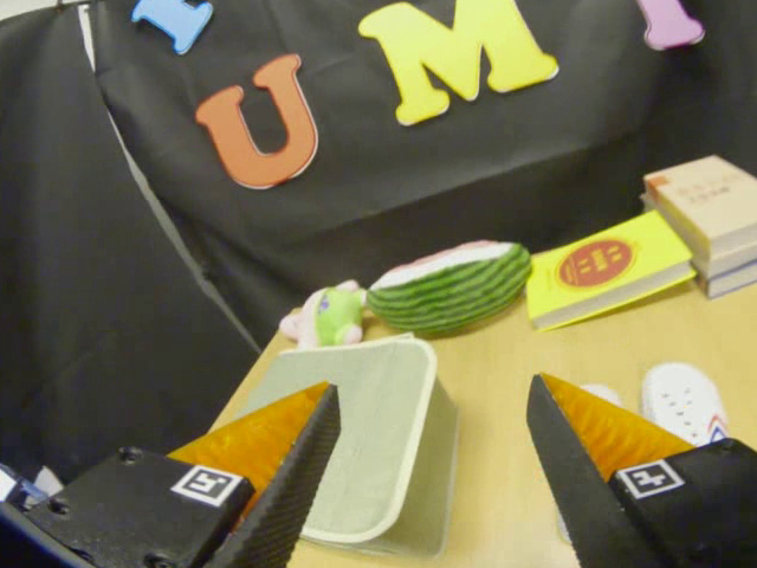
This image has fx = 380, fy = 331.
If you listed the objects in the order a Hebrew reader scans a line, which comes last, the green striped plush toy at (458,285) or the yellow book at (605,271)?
the green striped plush toy
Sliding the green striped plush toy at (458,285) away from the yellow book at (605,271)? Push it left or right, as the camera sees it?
left
